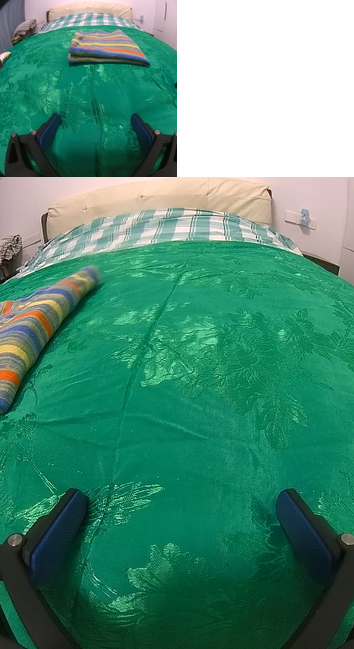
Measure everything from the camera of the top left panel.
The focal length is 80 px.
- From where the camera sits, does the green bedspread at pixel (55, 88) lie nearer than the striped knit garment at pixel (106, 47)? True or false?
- true
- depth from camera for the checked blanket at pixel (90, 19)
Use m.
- 0.959 m
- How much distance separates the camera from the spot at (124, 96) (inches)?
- 4.5 in
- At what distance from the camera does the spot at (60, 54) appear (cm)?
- 20.0 cm
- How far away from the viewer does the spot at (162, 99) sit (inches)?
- 3.9 in
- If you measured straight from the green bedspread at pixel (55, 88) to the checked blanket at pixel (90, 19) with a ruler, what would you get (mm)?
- 1349 mm
